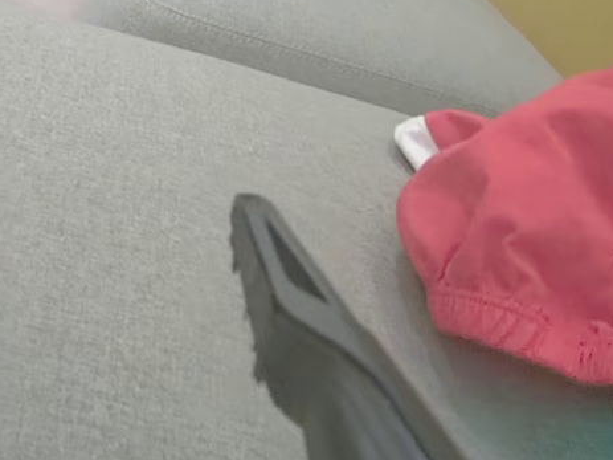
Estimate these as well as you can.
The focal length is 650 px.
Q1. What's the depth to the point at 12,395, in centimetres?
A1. 19.0 cm

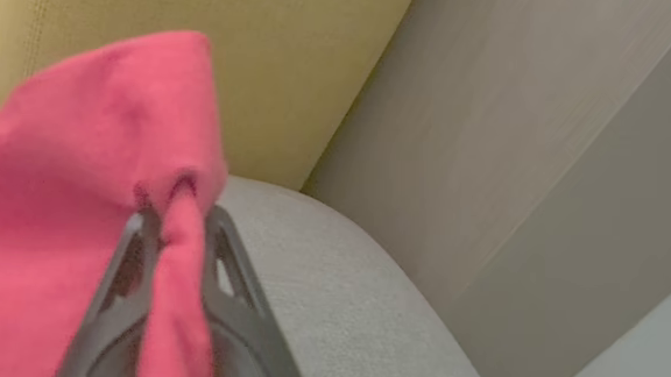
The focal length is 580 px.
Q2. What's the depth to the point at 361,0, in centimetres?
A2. 45.1 cm

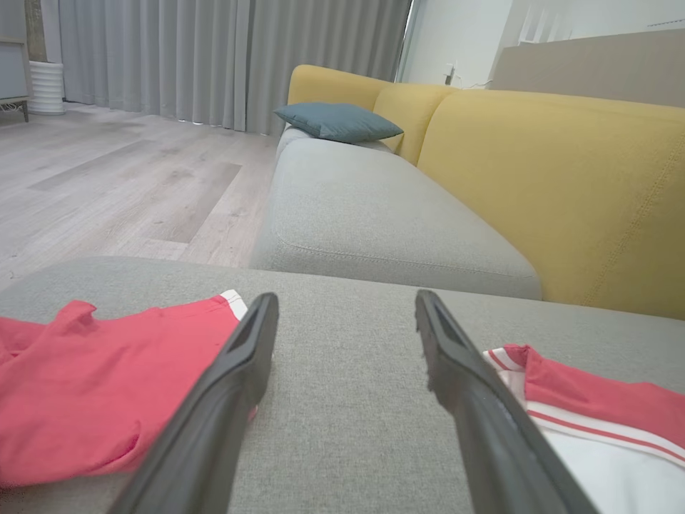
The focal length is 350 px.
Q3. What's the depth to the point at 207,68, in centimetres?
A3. 324.2 cm

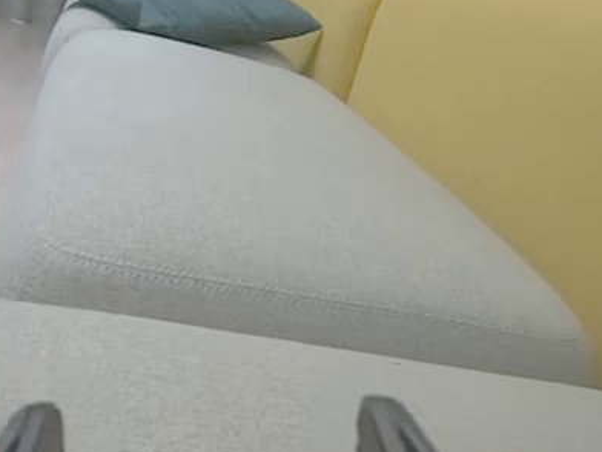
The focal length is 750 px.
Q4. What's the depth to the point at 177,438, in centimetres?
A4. 30.8 cm

